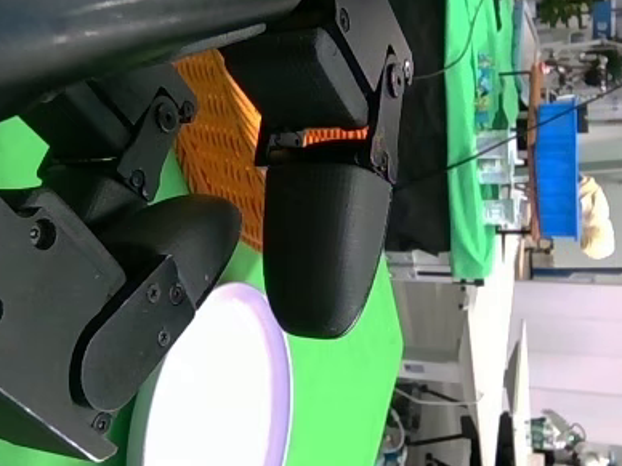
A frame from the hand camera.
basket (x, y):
(217, 130)
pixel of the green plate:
Green plate not found.
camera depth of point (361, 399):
0.765 metres.
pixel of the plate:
(215, 436)
